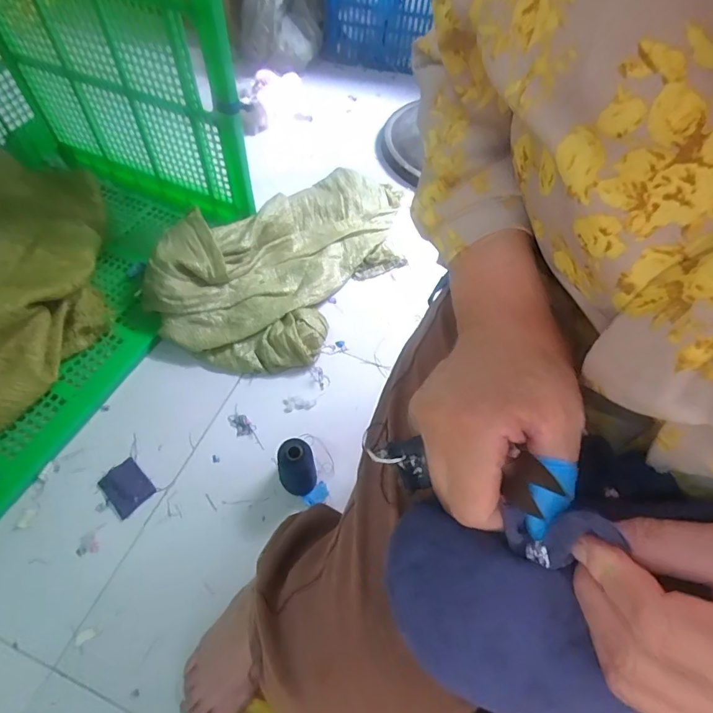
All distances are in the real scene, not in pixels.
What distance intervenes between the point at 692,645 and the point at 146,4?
956 millimetres

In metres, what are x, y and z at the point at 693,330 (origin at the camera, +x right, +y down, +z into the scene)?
(0.124, -0.009, 0.165)

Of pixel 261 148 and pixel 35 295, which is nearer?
pixel 35 295

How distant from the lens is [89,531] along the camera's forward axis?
26.82 inches

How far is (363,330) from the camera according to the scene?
0.912m

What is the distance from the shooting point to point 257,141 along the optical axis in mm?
1245

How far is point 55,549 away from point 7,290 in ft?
1.472

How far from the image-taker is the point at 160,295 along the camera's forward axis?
815 mm

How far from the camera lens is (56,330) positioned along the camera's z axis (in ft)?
2.589

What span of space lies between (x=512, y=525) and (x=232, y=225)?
0.899m

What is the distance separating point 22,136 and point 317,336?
80.1 cm

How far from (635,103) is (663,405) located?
0.380ft

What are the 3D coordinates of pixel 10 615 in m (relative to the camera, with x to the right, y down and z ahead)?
(-0.474, 0.356, 0.615)

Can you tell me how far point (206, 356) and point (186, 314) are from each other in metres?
0.086

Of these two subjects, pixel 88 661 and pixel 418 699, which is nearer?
pixel 418 699

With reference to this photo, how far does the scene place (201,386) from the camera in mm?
827

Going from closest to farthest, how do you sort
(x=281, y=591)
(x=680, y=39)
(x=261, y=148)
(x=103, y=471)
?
(x=680, y=39) → (x=281, y=591) → (x=103, y=471) → (x=261, y=148)

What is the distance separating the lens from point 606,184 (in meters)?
0.170

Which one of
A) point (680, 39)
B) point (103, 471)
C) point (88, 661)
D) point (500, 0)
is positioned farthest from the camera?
point (103, 471)

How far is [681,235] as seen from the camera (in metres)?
0.167

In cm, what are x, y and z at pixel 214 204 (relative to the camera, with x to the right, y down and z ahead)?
(-32.5, -34.6, 102.2)

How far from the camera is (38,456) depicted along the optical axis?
74.1cm

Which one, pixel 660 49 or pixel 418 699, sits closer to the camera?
pixel 660 49
